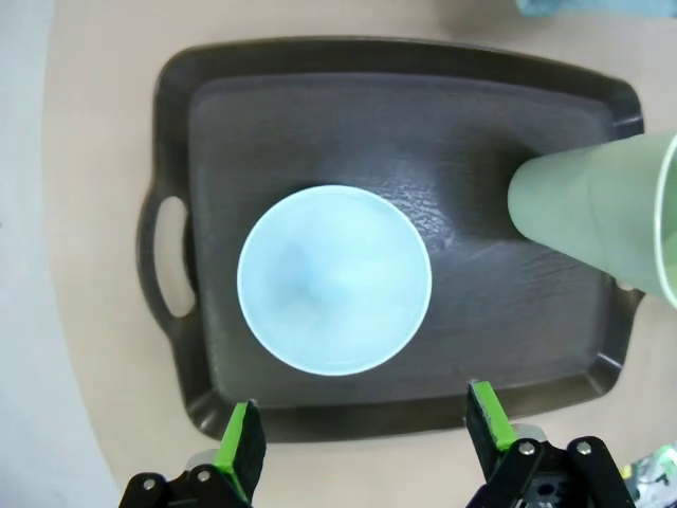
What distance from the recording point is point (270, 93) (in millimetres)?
241

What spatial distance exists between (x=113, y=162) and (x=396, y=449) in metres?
0.34

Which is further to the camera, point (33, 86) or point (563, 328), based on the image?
point (563, 328)

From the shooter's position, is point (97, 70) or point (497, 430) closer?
point (497, 430)

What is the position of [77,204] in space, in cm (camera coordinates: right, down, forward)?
(-18.5, -4.1, 23.3)

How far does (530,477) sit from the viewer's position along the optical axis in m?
0.08

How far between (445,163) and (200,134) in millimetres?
176

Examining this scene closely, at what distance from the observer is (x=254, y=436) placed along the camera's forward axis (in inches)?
4.66

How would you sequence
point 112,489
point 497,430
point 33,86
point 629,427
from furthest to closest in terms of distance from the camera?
point 629,427, point 112,489, point 33,86, point 497,430

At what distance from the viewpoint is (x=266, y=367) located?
28.1 centimetres

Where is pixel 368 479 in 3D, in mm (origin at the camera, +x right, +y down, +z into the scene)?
(34, 211, 329)

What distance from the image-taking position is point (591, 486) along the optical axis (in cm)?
6.6

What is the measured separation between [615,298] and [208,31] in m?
0.42

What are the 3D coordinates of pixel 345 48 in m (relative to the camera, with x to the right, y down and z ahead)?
(0.008, -0.145, 0.234)

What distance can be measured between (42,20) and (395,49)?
0.28 meters

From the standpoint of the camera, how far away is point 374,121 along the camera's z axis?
0.26 meters

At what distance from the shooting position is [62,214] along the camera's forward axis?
0.758 feet

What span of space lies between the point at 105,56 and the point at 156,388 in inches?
10.05

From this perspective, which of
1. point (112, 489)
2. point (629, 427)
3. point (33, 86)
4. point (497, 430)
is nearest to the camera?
point (497, 430)

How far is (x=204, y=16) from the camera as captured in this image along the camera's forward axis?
0.725 feet

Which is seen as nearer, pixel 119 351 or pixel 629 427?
pixel 119 351

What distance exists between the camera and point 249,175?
0.25 m

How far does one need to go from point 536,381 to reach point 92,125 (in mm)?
437
